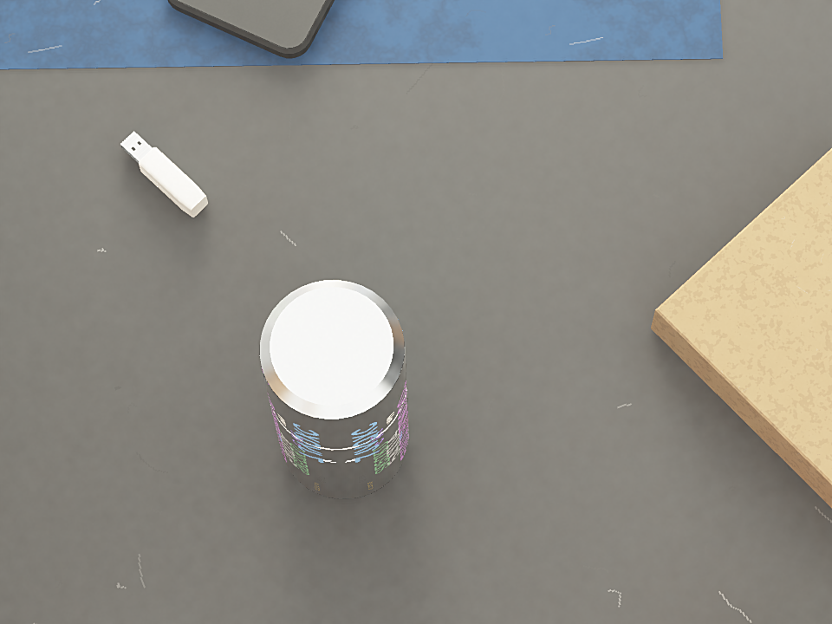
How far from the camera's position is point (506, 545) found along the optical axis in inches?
42.94

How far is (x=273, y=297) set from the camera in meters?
1.12

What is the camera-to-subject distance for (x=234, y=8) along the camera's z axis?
1153mm

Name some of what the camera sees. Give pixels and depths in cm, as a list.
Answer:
- plug (165, 175): 112.7 cm

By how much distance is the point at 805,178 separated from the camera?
1.11m

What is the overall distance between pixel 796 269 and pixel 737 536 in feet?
0.36

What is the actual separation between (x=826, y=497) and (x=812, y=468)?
1.9 centimetres

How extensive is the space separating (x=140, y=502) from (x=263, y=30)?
0.21 m

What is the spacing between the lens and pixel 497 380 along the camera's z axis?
3.646 ft

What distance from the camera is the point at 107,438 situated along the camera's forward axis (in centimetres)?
110.6

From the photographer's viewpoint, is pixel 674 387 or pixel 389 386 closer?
pixel 389 386

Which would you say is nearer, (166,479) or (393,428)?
(393,428)

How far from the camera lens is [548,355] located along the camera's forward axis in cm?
111.4

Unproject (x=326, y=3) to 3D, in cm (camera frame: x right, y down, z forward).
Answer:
(-3.8, -13.3, 115.4)

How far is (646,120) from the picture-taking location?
114.5cm

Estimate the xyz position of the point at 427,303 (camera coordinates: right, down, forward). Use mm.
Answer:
(5, -3, 1122)

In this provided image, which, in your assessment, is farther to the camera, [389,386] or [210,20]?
[210,20]

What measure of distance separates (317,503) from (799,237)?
0.23m
